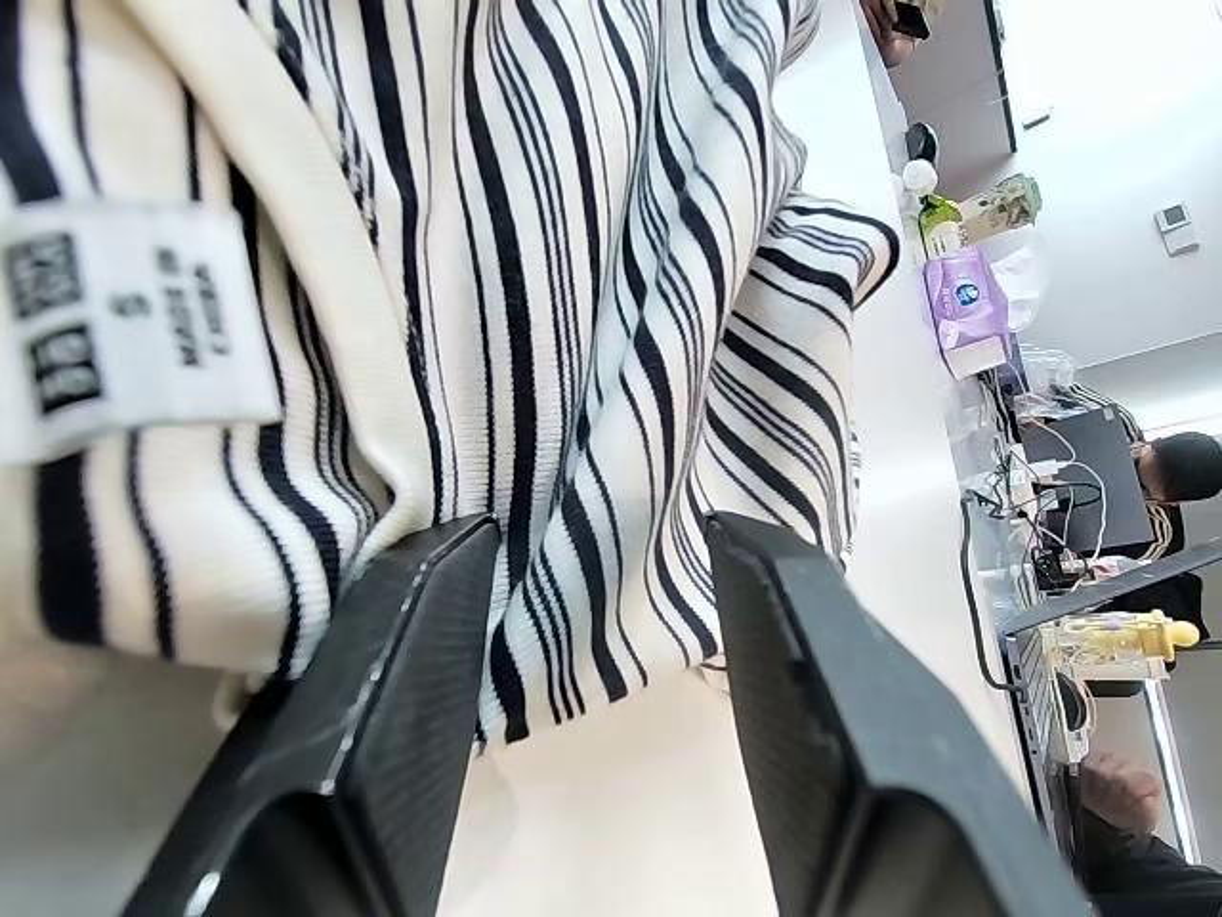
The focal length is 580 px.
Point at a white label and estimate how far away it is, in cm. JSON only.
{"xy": [94, 325], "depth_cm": 5.7}
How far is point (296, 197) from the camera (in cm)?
6.9
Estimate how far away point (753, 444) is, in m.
0.157
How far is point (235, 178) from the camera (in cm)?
6.6
